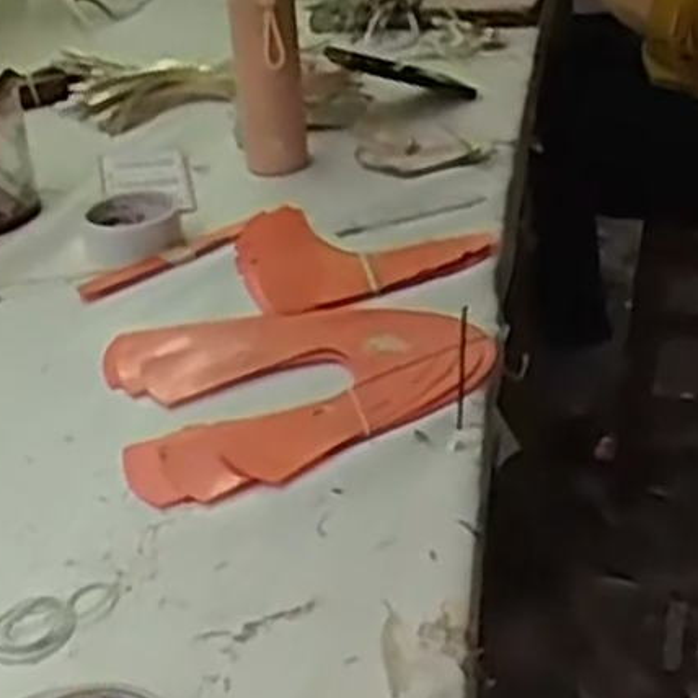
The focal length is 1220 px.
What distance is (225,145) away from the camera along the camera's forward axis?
4.418 feet

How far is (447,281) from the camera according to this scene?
99.7 cm

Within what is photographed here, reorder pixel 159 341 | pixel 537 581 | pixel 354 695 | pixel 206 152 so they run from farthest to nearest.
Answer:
pixel 537 581
pixel 206 152
pixel 159 341
pixel 354 695

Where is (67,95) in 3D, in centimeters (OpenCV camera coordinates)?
(-35.4, -31.8, 154.5)

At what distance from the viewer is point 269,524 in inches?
28.71

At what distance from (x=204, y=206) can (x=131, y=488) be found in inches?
19.82

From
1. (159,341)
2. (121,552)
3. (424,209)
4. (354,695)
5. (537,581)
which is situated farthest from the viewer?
(537,581)

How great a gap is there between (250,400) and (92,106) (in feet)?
2.503

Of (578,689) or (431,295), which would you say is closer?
(431,295)

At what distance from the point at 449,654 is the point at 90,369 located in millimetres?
421

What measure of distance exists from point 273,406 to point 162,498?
4.89 inches

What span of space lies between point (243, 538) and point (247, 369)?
0.216m

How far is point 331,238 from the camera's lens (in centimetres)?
112.0

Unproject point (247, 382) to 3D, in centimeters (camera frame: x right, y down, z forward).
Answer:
(-7.5, 2.4, 88.8)

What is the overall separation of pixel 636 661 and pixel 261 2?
993 mm

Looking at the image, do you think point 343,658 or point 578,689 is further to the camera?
point 578,689

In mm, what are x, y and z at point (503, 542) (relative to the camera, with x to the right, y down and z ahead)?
(216, 271, 1708)

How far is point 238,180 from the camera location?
4.198ft

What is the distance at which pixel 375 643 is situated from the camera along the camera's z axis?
0.640 m

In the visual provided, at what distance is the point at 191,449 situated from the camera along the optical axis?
0.807 meters

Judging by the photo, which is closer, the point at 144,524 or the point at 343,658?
the point at 343,658

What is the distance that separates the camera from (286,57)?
1.223 metres

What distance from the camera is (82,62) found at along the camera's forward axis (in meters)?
1.548
